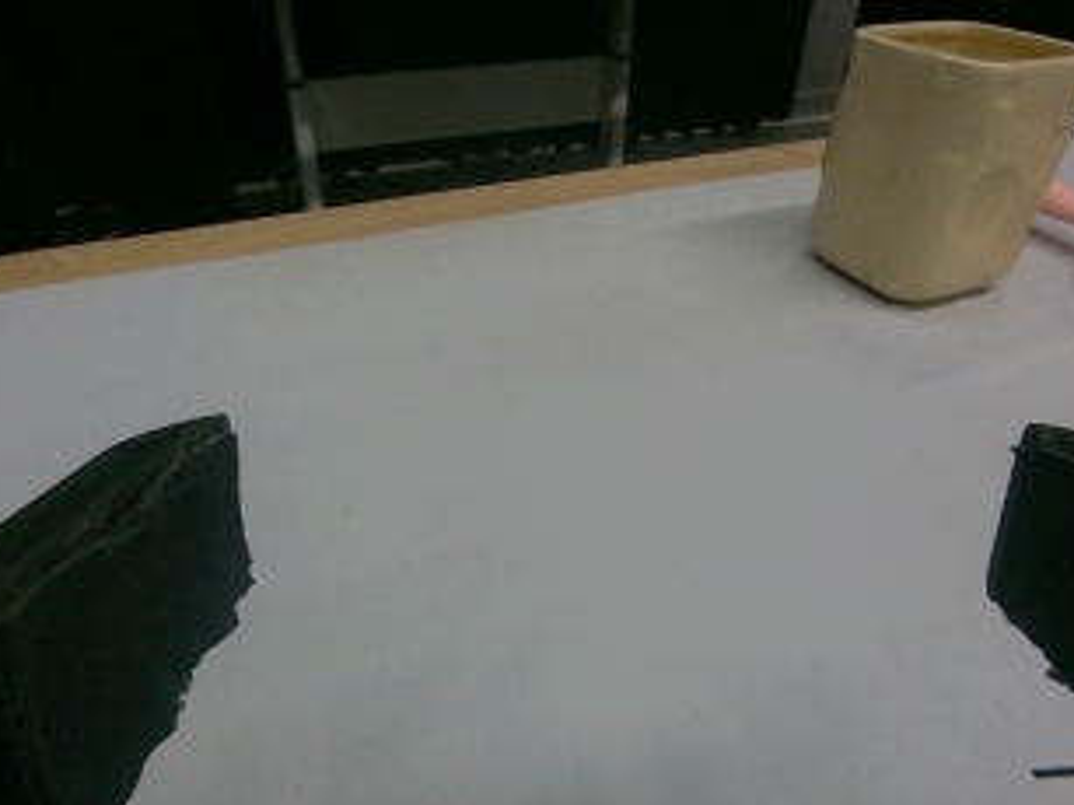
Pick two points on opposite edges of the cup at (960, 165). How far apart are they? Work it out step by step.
True size ≈ 9.9 cm
Opposite edges: (829, 132), (1046, 187)
Size in pixels = √((1046 − 829)² + (187 − 132)²) = 224 px
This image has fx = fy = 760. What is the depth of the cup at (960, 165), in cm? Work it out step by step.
Depth = focal length × true size / size in pixels = 760 × 9.9 / 224 = 33.6 cm
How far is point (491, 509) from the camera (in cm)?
25.1
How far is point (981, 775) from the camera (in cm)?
18.2
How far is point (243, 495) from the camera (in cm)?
25.2
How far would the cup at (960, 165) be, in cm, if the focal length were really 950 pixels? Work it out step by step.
Depth = focal length × true size / size in pixels = 950 × 9.9 / 224 = 42.0 cm
